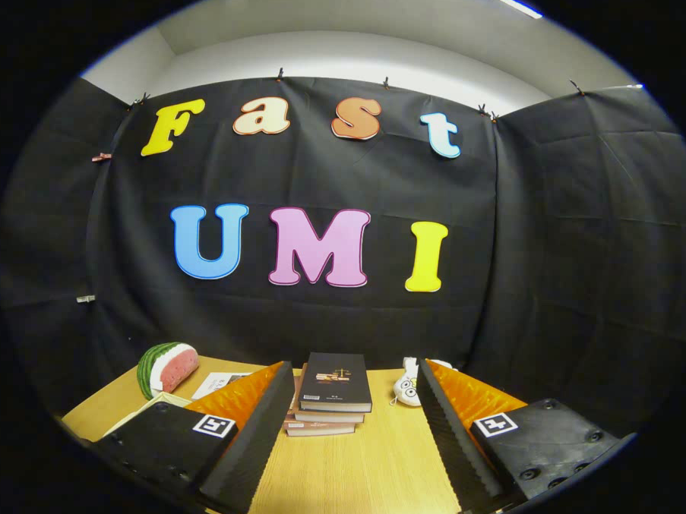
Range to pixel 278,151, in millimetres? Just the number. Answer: 846
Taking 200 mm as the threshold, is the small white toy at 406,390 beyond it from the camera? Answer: yes
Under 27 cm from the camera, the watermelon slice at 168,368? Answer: no
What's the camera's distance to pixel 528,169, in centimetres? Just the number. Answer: 85.4
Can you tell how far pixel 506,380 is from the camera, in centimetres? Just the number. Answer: 79.6
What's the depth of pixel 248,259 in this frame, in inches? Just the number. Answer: 33.4
